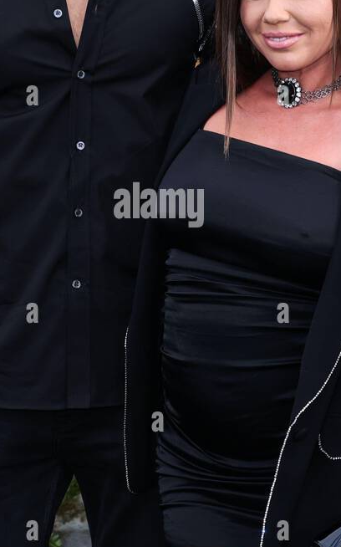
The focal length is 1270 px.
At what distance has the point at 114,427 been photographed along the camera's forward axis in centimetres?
273

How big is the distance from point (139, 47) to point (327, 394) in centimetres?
84

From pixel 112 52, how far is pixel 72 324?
573 millimetres

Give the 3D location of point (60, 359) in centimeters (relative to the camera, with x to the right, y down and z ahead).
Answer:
(-23, 18, 268)

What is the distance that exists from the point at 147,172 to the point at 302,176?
1.51 feet

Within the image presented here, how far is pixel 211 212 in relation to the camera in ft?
7.63

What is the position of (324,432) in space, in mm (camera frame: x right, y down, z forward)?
(281, 290, 2328)

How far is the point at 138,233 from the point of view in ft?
8.82

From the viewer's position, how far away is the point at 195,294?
2.37 metres

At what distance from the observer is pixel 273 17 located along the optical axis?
228 centimetres

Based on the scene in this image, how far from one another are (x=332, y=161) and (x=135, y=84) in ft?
1.66

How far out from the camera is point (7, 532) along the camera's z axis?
2.74 meters

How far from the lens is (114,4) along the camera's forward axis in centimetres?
262

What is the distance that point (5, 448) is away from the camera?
107 inches

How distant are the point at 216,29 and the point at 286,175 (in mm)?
331

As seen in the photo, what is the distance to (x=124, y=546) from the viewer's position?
9.21ft

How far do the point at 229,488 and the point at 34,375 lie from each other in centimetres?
52

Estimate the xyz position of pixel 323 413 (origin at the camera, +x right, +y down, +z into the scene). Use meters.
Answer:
(0.27, 0.25, 2.29)
